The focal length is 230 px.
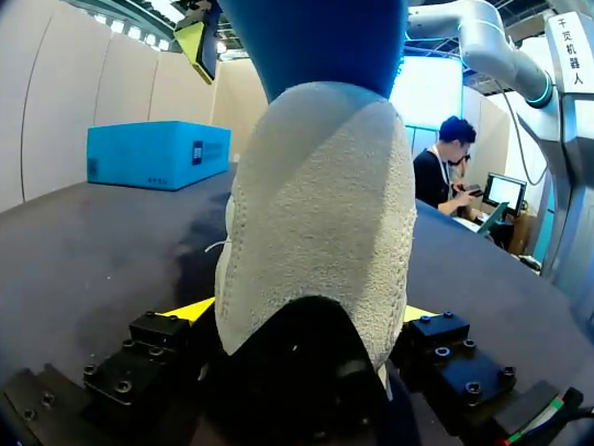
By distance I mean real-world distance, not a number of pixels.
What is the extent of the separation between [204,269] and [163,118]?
2642mm

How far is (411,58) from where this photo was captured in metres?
1.41

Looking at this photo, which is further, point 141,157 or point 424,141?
point 424,141

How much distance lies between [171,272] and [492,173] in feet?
9.37

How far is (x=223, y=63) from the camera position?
7.468ft

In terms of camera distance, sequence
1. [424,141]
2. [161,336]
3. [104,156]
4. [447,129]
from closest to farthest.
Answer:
[161,336], [104,156], [447,129], [424,141]

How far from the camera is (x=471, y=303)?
0.17 meters

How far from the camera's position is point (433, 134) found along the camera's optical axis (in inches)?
63.14

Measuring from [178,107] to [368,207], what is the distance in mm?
2817

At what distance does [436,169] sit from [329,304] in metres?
1.39

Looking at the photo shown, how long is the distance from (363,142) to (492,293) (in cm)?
24.5

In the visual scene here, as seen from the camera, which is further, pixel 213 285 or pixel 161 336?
pixel 213 285

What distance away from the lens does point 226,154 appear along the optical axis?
0.71 meters

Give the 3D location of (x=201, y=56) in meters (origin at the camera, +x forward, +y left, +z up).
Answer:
(0.095, 0.053, 0.090)

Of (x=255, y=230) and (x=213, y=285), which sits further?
(x=213, y=285)

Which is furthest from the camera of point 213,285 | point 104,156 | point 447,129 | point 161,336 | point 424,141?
point 424,141

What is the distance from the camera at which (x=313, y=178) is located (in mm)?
68

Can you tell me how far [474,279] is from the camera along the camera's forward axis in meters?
0.21

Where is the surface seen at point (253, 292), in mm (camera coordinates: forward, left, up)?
(69, 14, -22)

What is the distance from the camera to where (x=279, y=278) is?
6.8 centimetres

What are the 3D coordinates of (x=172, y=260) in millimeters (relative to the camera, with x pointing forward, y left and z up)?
(188, 113, -35)

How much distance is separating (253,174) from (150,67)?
8.917 ft

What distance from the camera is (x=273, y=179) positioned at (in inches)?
2.75
